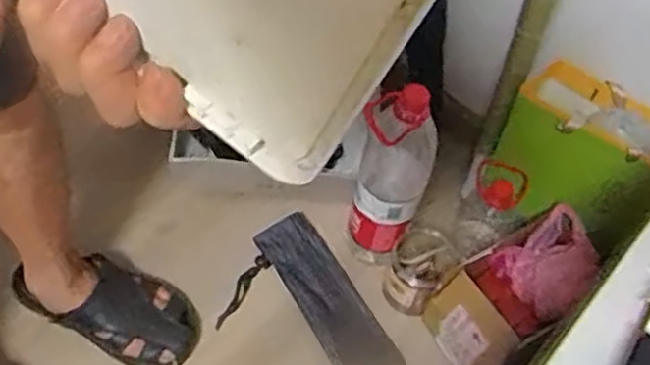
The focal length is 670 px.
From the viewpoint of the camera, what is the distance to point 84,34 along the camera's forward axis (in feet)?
0.920

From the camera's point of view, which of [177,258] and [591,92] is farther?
[177,258]

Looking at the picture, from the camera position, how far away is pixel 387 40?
22.3 centimetres

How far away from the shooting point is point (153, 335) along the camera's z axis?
83.6 centimetres

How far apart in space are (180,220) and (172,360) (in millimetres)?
240

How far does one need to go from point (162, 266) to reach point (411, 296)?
365 millimetres

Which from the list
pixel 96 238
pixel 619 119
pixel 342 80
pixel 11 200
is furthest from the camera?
pixel 96 238

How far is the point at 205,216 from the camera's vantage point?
3.311 feet

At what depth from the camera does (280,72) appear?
254mm

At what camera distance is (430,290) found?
83.4 centimetres

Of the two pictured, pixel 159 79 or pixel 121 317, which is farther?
pixel 121 317

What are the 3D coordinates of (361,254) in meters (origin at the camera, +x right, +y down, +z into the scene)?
(0.052, 0.099, 0.946)

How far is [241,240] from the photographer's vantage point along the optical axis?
100.2cm

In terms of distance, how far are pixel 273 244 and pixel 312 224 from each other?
0.075 m

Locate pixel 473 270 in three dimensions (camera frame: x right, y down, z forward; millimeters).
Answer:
(187, 109, 848)

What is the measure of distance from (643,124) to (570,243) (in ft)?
0.561

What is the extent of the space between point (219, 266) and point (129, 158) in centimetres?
21.1

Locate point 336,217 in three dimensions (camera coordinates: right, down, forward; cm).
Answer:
(1.7, 4.9, 96.8)

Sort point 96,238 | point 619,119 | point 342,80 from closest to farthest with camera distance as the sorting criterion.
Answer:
point 342,80
point 619,119
point 96,238

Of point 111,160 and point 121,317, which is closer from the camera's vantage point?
point 121,317

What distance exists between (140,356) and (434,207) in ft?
1.508

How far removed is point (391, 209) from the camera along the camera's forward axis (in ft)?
2.693

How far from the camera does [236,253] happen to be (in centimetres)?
99.7
